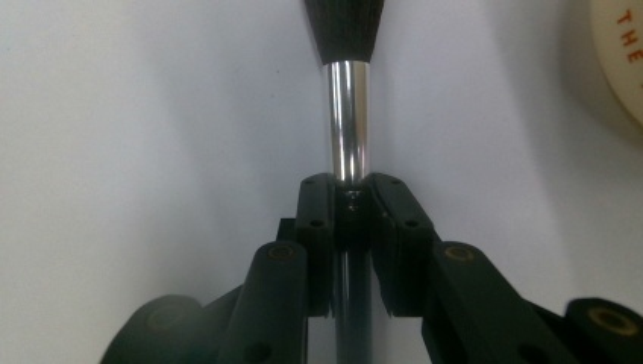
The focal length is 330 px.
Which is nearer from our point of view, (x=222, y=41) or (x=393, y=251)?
(x=393, y=251)

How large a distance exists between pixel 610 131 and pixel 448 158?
49 mm

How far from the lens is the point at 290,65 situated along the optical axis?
0.108 metres

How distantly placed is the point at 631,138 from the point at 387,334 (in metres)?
0.097

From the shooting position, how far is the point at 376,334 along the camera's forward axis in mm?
113

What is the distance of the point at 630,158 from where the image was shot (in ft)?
0.330

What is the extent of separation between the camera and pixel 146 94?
0.374 ft

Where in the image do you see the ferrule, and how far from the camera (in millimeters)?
(349, 114), 84 millimeters

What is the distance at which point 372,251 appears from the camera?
0.285 ft

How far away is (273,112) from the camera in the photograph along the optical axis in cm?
11.0

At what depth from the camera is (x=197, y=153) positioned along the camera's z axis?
115 mm

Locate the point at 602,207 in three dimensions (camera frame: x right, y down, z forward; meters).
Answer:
(0.089, 0.008, 0.103)

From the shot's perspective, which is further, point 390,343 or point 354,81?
point 390,343

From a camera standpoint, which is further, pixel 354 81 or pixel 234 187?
pixel 234 187

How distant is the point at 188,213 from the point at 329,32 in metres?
0.078

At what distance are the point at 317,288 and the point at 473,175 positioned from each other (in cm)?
6.5

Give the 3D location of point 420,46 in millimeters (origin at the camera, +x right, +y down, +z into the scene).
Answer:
(31, -42, 103)

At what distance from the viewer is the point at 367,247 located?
88 mm
